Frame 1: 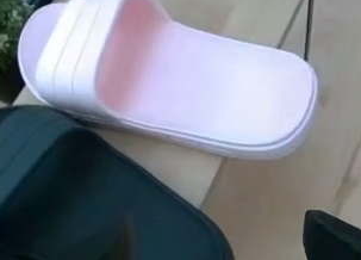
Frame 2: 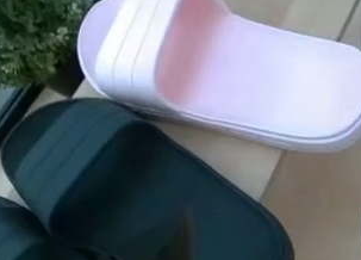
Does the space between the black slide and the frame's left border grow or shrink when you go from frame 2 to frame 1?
shrink

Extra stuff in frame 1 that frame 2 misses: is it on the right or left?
right

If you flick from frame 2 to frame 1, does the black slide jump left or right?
left

